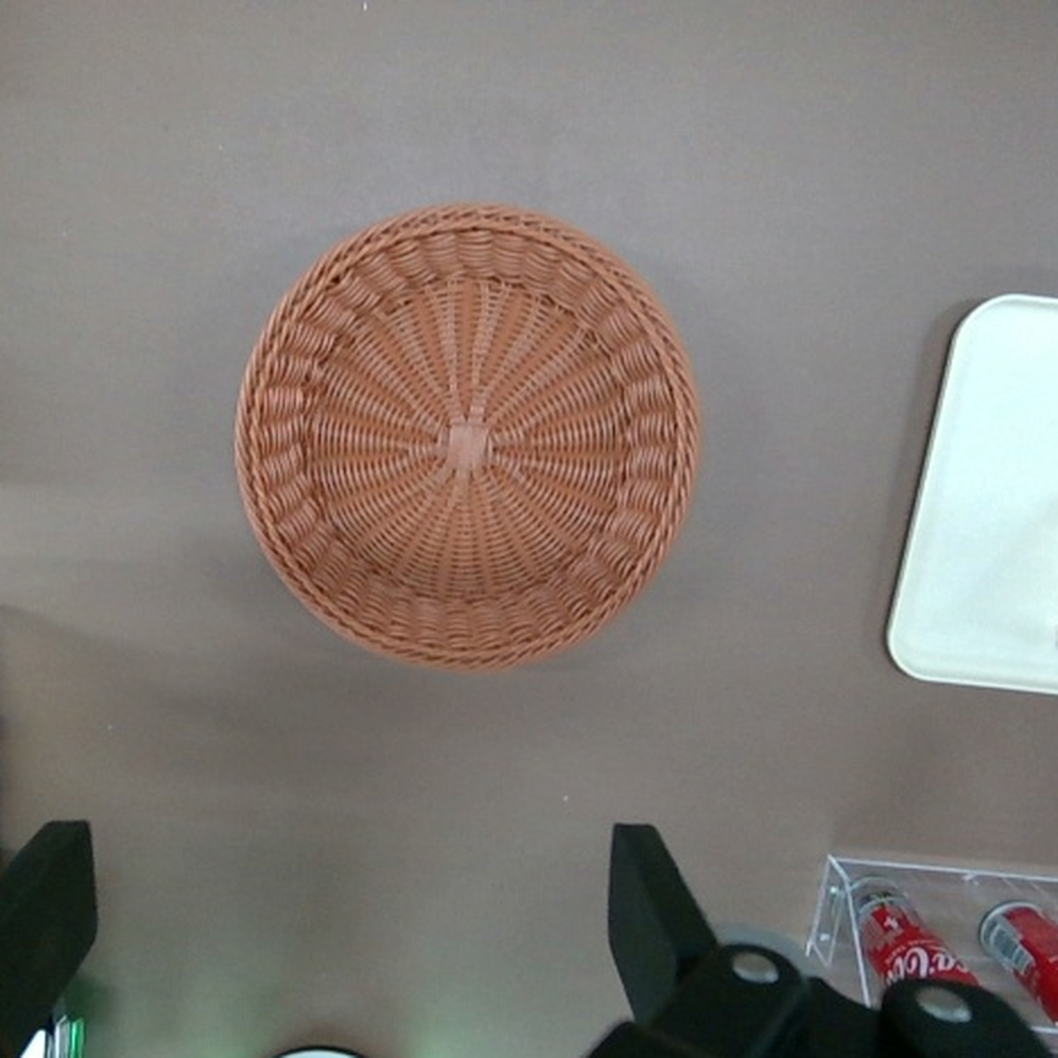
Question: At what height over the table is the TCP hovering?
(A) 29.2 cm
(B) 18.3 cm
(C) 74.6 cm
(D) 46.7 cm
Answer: (D)

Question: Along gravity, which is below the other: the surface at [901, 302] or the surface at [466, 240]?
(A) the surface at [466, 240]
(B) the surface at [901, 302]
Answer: (B)

